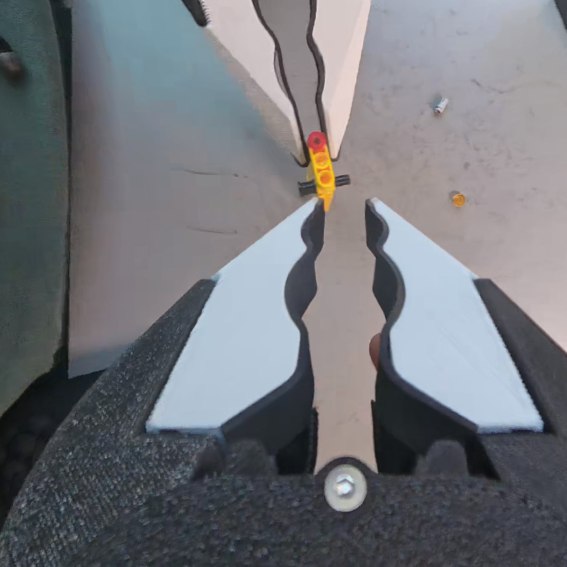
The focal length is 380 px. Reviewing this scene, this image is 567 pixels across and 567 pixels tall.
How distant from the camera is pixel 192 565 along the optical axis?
0.05 metres

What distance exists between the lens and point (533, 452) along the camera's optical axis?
2.23 inches

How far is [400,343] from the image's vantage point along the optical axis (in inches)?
3.01

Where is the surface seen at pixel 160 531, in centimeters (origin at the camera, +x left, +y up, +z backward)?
(1.4, -3.0, -5.5)

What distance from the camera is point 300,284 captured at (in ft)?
0.33

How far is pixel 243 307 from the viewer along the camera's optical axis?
91mm

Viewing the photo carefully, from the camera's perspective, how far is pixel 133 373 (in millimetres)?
80

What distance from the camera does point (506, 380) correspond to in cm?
6.6

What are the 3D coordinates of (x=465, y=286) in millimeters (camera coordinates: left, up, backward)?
(-45, 0, -87)

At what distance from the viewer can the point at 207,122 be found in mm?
250

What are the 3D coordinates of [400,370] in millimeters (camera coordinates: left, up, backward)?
(-23, -16, -72)

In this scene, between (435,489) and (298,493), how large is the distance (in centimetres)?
1.8

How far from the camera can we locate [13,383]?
0.25 meters
